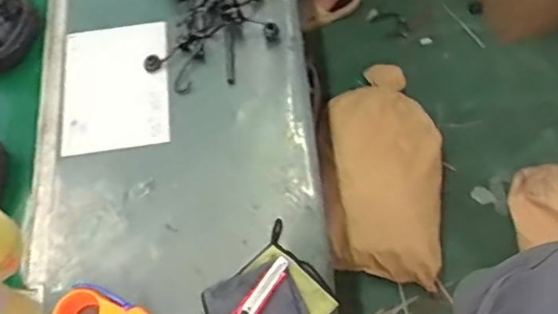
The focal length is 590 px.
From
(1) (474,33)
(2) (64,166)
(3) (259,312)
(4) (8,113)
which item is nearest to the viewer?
(3) (259,312)

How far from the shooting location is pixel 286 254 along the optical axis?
1.02 m

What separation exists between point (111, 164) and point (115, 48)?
27.5 cm

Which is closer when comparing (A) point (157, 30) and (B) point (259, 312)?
(B) point (259, 312)

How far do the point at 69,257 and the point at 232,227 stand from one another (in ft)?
0.94

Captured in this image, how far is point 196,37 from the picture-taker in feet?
4.05

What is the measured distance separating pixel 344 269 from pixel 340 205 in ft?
0.65

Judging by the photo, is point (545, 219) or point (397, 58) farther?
point (397, 58)

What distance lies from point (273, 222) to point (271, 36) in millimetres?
403

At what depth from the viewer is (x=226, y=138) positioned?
1.15 metres

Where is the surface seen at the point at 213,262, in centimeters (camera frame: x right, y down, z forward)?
(-11.4, 18.4, 103.5)

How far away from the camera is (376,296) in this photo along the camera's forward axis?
1656 mm

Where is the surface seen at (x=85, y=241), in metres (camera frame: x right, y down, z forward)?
(-0.342, 0.151, 1.066)

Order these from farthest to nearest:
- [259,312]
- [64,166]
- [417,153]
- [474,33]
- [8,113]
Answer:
[474,33]
[417,153]
[8,113]
[64,166]
[259,312]

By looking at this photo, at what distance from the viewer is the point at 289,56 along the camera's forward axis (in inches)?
48.83

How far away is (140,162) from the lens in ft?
3.73

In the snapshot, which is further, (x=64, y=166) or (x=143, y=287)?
(x=64, y=166)

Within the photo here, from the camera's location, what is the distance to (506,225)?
161.5cm

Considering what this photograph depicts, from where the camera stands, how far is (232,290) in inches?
39.01

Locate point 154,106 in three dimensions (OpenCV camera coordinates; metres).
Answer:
(-0.247, -0.099, 1.204)

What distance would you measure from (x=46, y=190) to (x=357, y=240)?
80.4 cm

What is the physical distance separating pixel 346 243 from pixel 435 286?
279 millimetres

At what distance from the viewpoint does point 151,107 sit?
1206 millimetres
